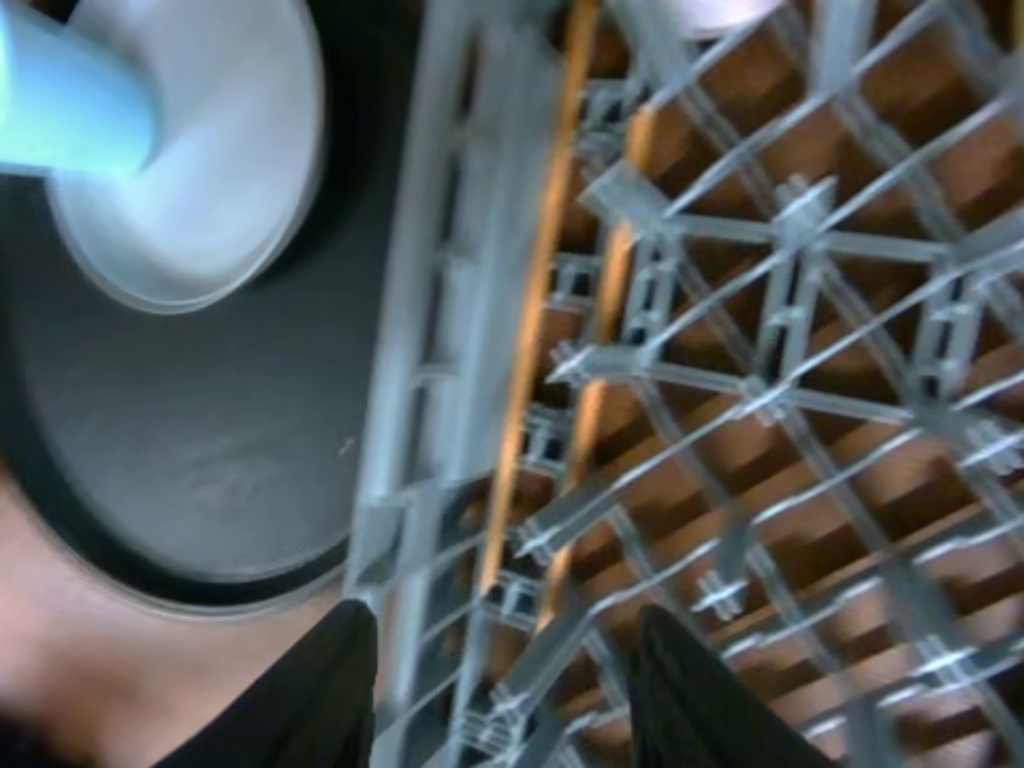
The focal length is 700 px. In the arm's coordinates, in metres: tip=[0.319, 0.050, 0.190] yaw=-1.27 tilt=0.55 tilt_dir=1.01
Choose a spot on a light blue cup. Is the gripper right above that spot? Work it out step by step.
Light blue cup: at (30, 105)
Going straight down, the gripper lands at: (680, 462)
Gap right in the image ≈ -0.270 m
Gap up in the image ≈ 0.152 m
Image right, in the arm's axes = (cos(yaw), sin(yaw)) = (cos(-1.27), sin(-1.27)) = (0.296, -0.955)
Image up, in the arm's axes = (-sin(yaw), cos(yaw)) = (0.955, 0.296)
Move = gap right × image right + gap up × image up = -0.270 × (0.296, -0.955) + 0.152 × (0.955, 0.296) = (0.065, 0.303) m
Target = tip + move = (0.319, 0.050) + (0.065, 0.303) = (0.384, 0.353) m
Distance to move = √(0.065² + 0.303²) = 0.310 m
Lined up (within 0.02 m)? 0.310 ≥ 0.02, so no
